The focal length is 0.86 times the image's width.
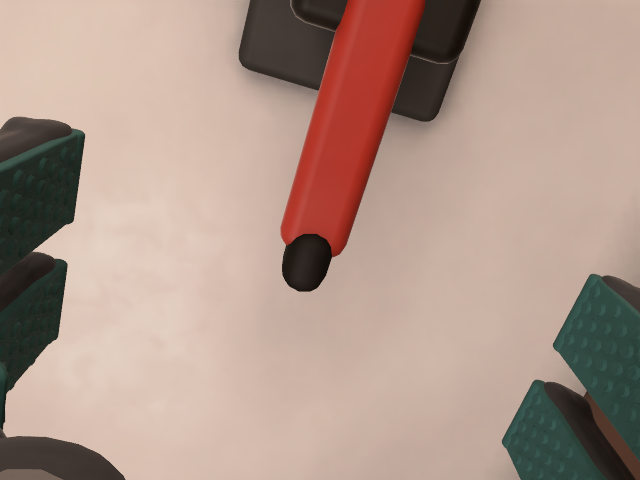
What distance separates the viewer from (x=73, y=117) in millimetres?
333

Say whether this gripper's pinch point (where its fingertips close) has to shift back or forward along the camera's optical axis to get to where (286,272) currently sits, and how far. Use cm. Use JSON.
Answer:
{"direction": "forward", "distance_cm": 11.0}

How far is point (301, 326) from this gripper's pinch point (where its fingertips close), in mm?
265

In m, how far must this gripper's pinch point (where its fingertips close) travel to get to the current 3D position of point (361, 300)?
0.26

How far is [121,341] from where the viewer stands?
0.39 m

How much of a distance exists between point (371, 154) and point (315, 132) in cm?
2.4

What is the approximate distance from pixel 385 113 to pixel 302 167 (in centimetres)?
3.9

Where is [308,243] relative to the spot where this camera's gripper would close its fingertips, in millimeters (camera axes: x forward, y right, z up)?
(103, -4, 13)

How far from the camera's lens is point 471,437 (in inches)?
16.81

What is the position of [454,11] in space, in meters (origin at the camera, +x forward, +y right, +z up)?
(0.205, 0.050, 0.084)

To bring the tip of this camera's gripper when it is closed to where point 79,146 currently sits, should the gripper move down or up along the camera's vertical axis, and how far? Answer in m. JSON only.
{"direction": "up", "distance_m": 0.033}

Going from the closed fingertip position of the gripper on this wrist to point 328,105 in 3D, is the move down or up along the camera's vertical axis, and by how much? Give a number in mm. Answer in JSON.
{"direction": "up", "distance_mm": 67}

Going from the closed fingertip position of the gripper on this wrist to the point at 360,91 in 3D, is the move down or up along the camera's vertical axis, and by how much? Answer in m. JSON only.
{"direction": "up", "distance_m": 0.071}

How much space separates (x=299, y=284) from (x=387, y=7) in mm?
114

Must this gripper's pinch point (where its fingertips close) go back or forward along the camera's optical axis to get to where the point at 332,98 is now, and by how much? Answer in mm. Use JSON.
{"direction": "forward", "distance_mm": 85}

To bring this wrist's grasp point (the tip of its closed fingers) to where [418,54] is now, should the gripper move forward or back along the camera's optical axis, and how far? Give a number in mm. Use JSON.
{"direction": "forward", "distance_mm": 86}

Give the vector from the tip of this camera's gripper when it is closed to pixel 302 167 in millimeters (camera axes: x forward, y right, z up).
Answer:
(98, -7, 44)

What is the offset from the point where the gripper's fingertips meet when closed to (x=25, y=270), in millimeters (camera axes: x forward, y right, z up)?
(-15, -60, 9)

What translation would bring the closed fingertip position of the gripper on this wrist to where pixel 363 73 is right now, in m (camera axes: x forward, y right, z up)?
(0.081, 0.017, 0.077)

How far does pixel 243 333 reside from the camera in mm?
391
